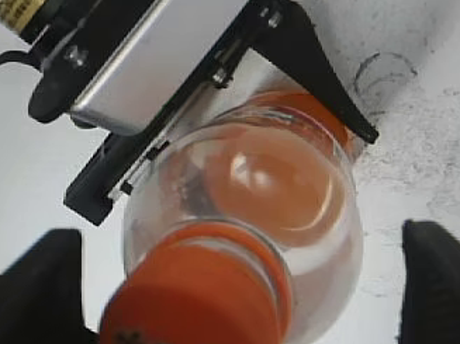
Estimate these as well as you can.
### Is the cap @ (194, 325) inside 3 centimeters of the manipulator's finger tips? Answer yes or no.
Yes

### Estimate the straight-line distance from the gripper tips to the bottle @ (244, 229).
Around 0.9 centimeters to the bottle @ (244, 229).

